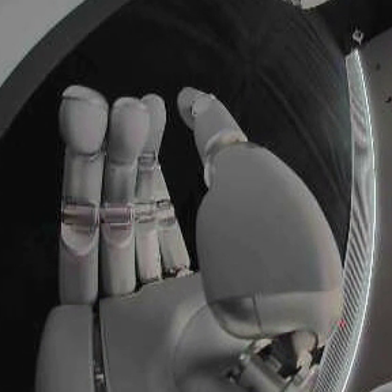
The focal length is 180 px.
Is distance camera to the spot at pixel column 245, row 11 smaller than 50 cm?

No

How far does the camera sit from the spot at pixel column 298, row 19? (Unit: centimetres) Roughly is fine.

122 cm

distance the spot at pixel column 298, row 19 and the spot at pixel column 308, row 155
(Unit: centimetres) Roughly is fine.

115 cm

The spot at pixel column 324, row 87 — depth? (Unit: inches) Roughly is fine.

50 in

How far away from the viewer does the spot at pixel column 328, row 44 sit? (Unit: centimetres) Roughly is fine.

155 cm

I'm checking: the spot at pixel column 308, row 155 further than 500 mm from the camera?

Yes

